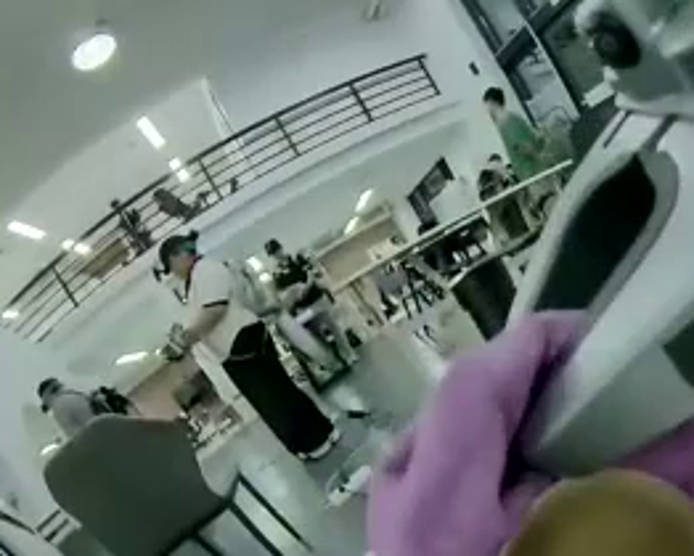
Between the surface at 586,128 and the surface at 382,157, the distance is 423 centimeters.
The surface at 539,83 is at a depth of 454 centimeters.
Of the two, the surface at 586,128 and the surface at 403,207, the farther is the surface at 403,207.
